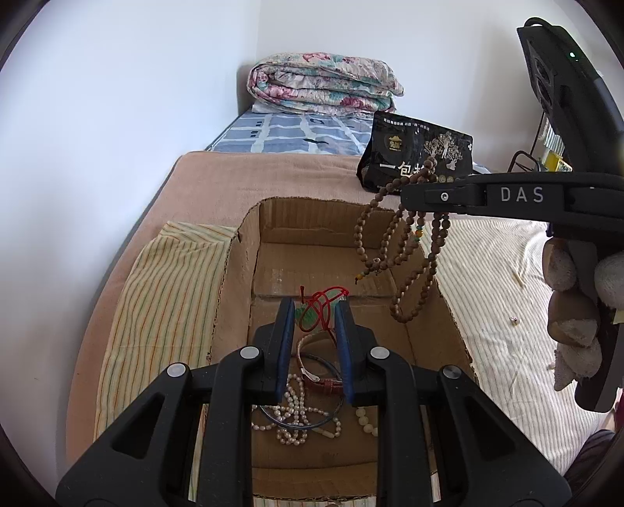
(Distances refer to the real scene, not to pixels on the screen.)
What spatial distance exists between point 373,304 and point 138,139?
1.374ft

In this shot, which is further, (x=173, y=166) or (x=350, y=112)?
(x=350, y=112)

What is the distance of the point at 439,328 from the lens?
0.174m

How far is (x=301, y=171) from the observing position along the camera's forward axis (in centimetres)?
46.6

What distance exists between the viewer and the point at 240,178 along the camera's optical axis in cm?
42.3

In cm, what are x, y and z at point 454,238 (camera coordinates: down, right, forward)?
(-1.2, 22.9, 34.2)

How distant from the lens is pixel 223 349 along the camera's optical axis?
142 mm

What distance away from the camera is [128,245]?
0.262 m

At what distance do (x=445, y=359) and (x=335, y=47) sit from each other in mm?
1638

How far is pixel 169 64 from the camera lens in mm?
305

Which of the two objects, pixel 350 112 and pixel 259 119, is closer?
pixel 259 119

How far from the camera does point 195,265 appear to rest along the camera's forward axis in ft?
0.822

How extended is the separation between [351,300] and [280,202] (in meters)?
0.126

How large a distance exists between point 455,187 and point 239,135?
0.748 m

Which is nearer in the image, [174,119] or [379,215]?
[379,215]

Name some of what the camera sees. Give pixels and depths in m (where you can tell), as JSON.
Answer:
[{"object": "striped cloth", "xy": [164, 296], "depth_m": 0.213}, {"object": "pearl strand", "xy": [293, 405]}, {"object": "folded quilt", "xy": [324, 83], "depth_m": 0.915}, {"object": "cardboard box", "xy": [237, 273], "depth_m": 0.199}, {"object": "brown watch", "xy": [319, 380]}, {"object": "red cord pendant", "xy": [321, 302]}]

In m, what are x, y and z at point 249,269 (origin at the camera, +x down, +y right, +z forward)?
(0.023, -0.063, 0.233)

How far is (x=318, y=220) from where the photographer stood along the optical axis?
0.273 metres
